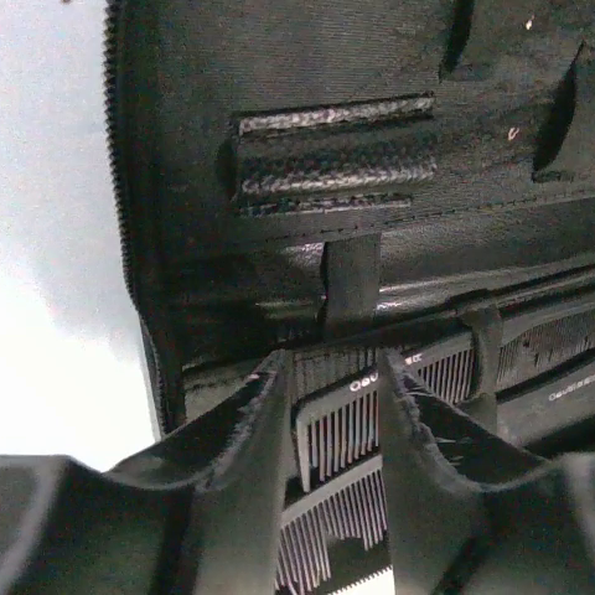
Operator: If I wanted my jaws lined up with the black comb at pixel (552, 345), how far would I slide sideways?
(A) right by 8.6cm (B) left by 8.6cm
Robot: (A)
Operator: If I wanted my jaws lined up with the elastic strap at pixel (484, 353), how far would I slide sideways?
(A) right by 5.3cm (B) left by 5.3cm
Robot: (A)
Operator: How far forward of the tool tip is the black comb at pixel (552, 345), along the tool axis?
(A) 0.5cm (B) 1.1cm (C) 3.9cm (D) 2.0cm
Robot: (C)
